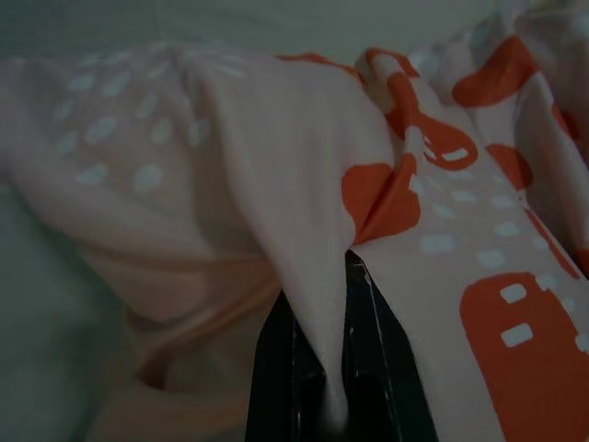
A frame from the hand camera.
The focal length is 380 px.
Operator: what is distance of the surface at (x=388, y=284) to the camera
a) 5.6 cm
b) 9.8 cm
Robot: b
Operator: I need to know which is nearer the camera, the surface at (x=181, y=254) or the surface at (x=136, y=83).
a) the surface at (x=181, y=254)
b) the surface at (x=136, y=83)
Robot: a
Operator: quick check: the surface at (x=407, y=262) or the surface at (x=121, y=137) closer to cam?
a) the surface at (x=407, y=262)
b) the surface at (x=121, y=137)
Robot: a
Operator: Between the surface at (x=388, y=284) and the surface at (x=121, y=137), what's the distance?
a) 10.5 cm
b) 19.4 cm
c) 35.9 cm
d) 66.3 cm
Robot: a
Operator: Estimate how far from the lens the surface at (x=423, y=284) is.
a) 10.4 cm
b) 1.8 cm
c) 5.8 cm
d) 3.2 cm
Robot: a
Operator: Report the depth value at the surface at (x=179, y=250).
a) 23.8 cm
b) 5.7 cm
c) 11.7 cm
d) 48.6 cm
Robot: c
